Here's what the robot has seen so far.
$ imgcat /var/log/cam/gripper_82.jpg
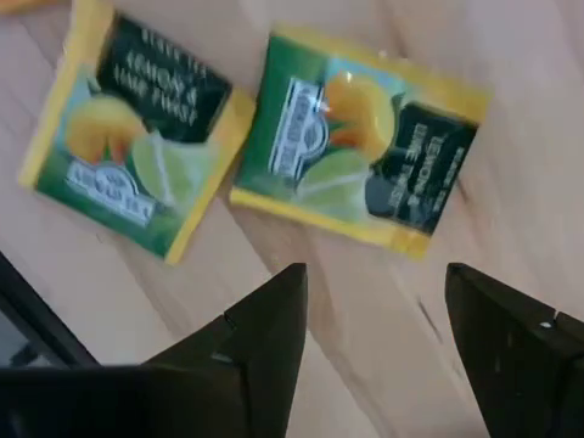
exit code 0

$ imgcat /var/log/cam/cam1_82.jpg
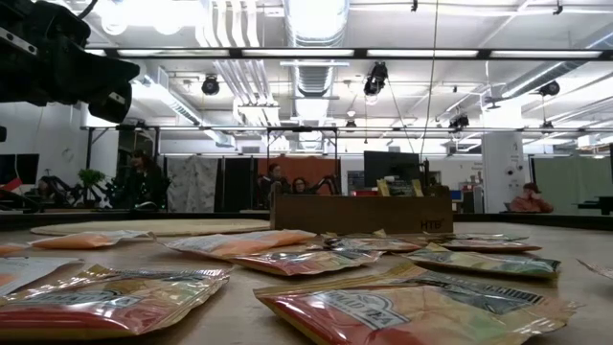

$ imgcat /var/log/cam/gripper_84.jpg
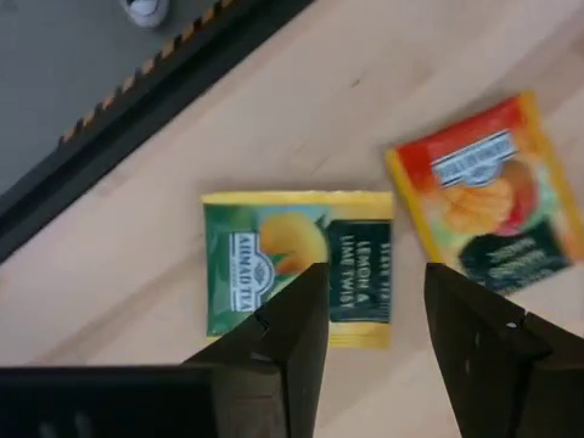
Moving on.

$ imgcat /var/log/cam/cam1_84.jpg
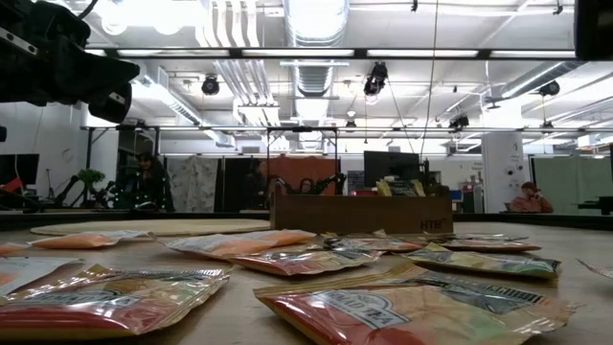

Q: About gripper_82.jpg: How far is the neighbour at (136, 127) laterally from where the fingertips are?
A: Left by 85 millimetres
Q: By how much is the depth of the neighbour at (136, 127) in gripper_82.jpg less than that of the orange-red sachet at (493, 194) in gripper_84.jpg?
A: 22 millimetres
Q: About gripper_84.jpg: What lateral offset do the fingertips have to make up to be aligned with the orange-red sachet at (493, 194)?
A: Right by 49 millimetres
